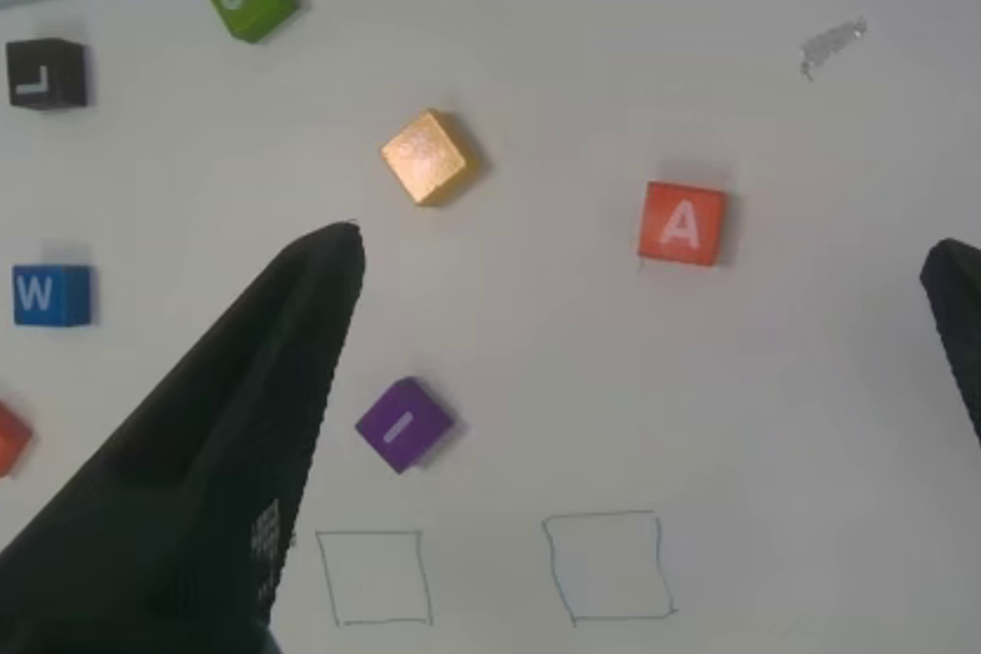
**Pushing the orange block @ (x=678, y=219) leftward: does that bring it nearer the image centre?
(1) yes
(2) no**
(1) yes

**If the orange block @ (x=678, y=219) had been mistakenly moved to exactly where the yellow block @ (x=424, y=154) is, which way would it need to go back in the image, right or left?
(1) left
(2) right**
(2) right

